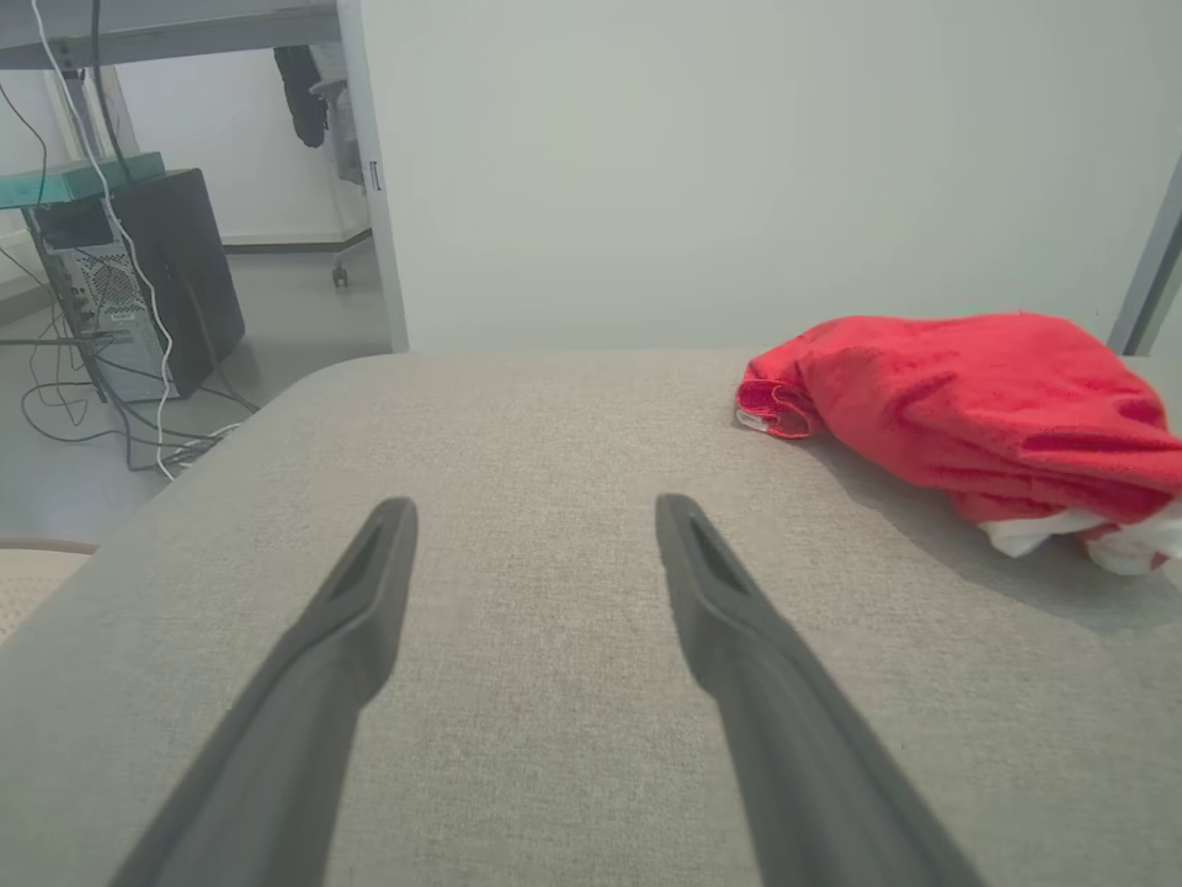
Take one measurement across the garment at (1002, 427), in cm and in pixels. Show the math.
Real size: about 10.1 cm
Edges: (960, 513), (1057, 318)
Apparent size = sqrt((1057 - 960)^2 + (513 - 318)^2) = 218 px
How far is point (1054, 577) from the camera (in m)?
0.262
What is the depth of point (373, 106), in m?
0.756
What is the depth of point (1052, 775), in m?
0.201
